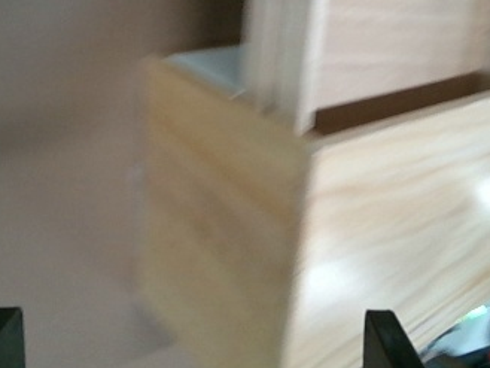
approach-axis distance from the gripper tips to the wooden box near column 312, row 203 (cm): 15.7
the wooden box near column 312, row 203 left-right offset relative to the gripper (cm; use signs: + is right): +5.4
